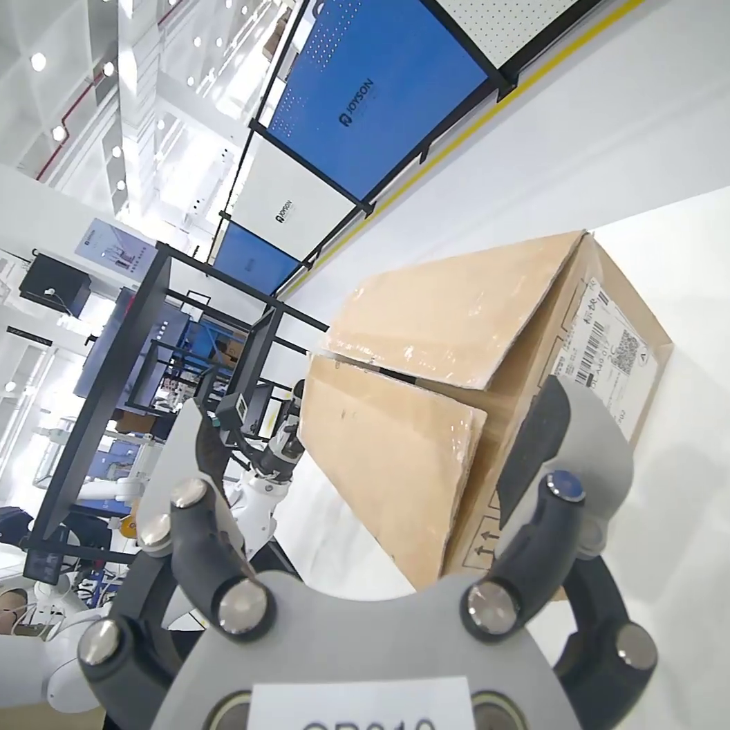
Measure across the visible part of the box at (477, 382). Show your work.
True span ≈ 28.1 cm
Edges: (341, 494), (618, 269)
Apparent span = sqrt((618 - 341)^2 + (494 - 269)^2) = 357 px
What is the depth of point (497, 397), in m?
0.209
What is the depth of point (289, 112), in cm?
229.2
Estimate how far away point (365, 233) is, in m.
2.942
